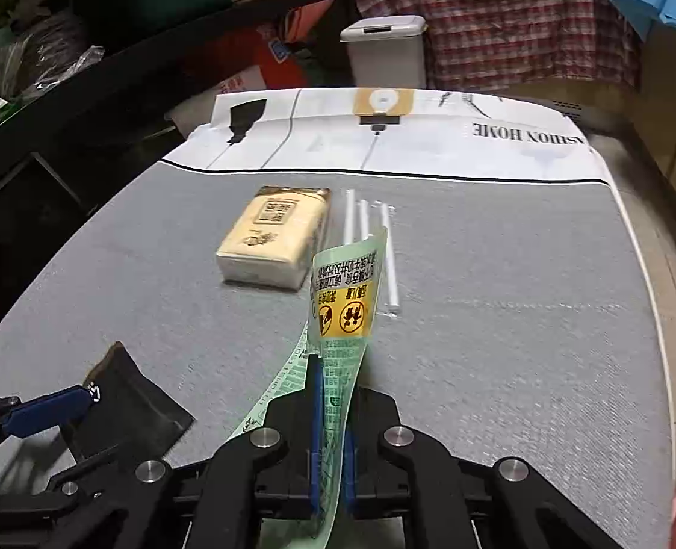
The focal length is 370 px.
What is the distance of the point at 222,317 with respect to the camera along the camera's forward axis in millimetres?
208

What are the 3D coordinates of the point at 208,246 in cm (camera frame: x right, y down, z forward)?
(-9.4, -2.1, 25.8)

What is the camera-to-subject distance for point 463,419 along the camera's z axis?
0.141m

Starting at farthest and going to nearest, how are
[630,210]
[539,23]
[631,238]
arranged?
[539,23], [630,210], [631,238]

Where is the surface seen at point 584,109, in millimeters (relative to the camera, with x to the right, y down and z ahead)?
(749, -498, 856)

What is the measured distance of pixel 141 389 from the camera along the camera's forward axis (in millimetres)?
178

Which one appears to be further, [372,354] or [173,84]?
[173,84]

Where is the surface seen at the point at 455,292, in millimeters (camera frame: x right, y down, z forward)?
(62, 9, 190)

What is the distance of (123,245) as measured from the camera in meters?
0.277

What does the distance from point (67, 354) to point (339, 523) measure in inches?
8.34

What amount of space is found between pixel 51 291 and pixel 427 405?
12.12 inches

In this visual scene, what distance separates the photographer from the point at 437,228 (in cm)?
22.9

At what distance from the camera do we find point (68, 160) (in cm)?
40.4

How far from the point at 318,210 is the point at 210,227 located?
0.099m

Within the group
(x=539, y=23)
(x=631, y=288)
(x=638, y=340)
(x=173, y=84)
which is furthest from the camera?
(x=539, y=23)

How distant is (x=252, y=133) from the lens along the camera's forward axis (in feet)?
1.251

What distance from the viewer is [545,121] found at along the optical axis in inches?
11.51

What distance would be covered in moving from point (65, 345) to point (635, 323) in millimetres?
357

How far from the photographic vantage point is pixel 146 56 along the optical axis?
33.7 centimetres

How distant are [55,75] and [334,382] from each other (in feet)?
1.448

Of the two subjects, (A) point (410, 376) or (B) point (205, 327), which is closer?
(A) point (410, 376)

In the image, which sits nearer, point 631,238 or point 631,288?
point 631,288

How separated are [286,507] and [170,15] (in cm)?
56.3
